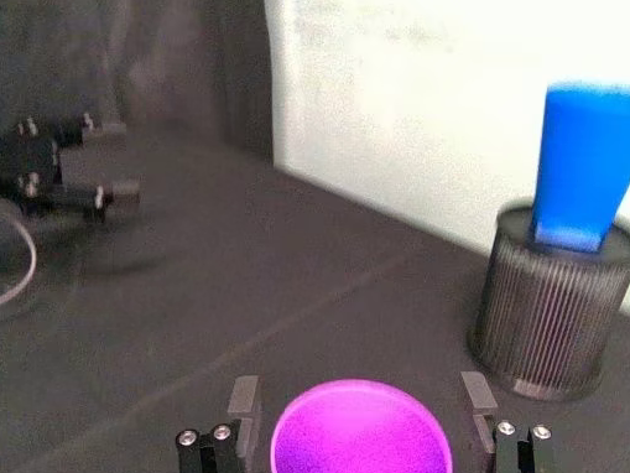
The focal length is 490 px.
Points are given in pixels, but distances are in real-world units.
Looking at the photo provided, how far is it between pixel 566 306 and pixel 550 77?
1.518 feet

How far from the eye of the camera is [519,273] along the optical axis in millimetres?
279

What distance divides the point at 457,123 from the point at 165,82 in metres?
0.494

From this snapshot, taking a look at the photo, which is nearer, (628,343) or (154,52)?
(628,343)

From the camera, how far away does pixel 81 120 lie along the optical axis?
0.399 meters

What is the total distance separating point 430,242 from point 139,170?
1.294 feet

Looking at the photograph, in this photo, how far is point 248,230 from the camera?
0.496 m

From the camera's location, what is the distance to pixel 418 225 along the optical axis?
0.510m

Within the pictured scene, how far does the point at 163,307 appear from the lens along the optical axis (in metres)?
0.377

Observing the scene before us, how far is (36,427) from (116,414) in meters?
0.042

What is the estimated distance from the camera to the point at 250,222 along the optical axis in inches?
20.20

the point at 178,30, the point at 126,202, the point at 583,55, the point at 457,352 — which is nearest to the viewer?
the point at 457,352

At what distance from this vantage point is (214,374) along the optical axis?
31.3cm

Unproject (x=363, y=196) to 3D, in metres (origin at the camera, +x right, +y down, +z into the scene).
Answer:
(0.096, -0.080, 0.966)

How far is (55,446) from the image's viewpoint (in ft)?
0.860

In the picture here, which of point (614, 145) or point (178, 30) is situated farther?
point (178, 30)

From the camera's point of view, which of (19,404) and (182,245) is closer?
(19,404)

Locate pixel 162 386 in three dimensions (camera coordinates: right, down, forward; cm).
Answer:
(-9.4, 9.3, 30.2)

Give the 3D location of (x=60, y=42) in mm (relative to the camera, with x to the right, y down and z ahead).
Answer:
(-383, -291, 731)

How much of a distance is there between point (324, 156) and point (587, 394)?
783 millimetres

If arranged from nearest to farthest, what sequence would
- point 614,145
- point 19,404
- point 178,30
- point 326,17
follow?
1. point 614,145
2. point 19,404
3. point 178,30
4. point 326,17

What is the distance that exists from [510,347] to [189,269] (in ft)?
0.878

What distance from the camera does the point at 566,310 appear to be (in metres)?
0.269
